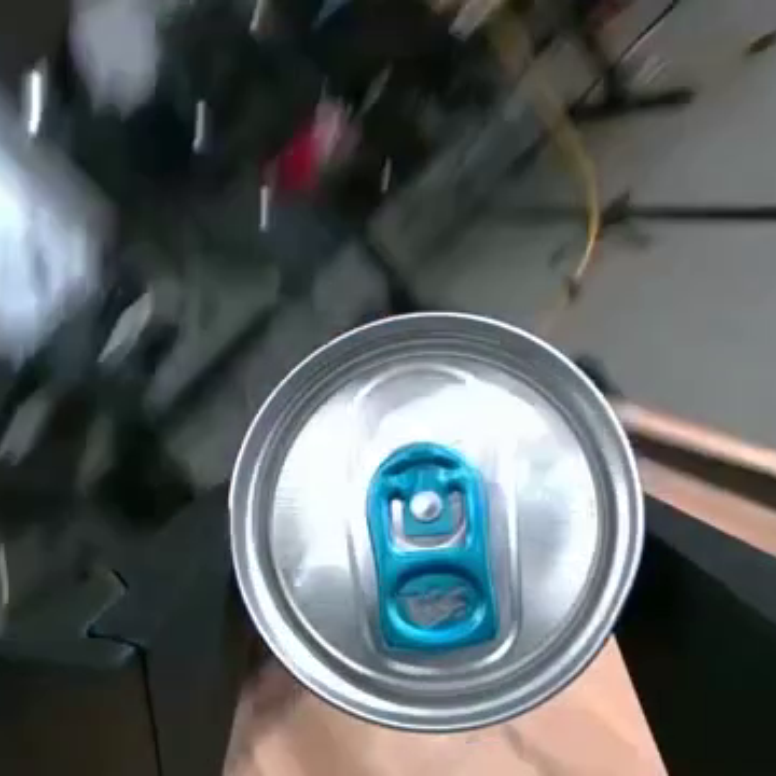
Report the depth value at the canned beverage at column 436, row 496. about 85 millimeters
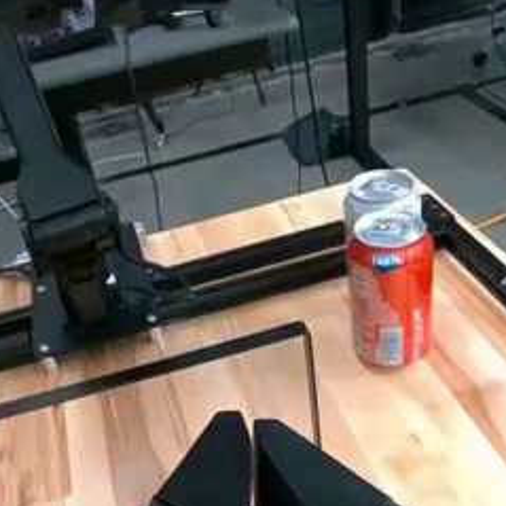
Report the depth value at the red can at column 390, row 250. about 514 millimeters
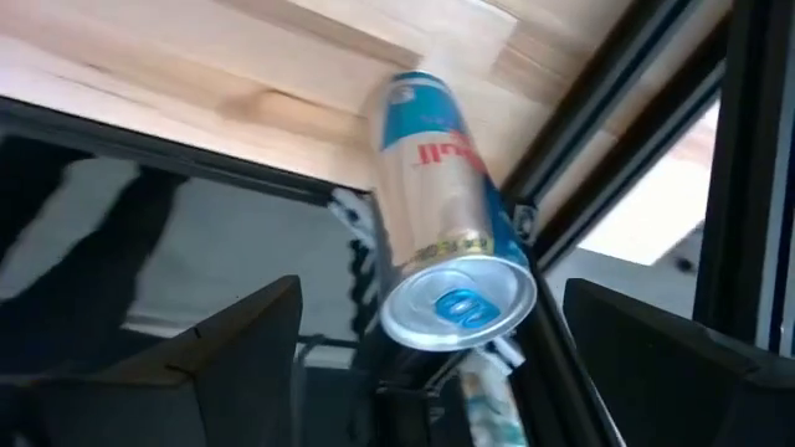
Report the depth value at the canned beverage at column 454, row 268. about 131 millimeters
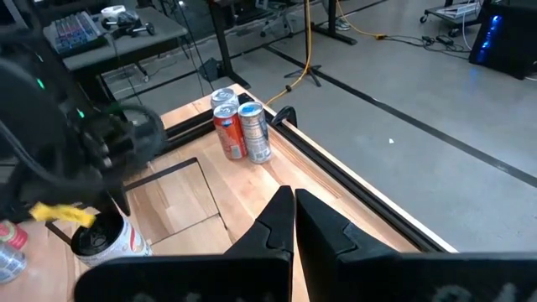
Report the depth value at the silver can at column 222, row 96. about 627 millimeters
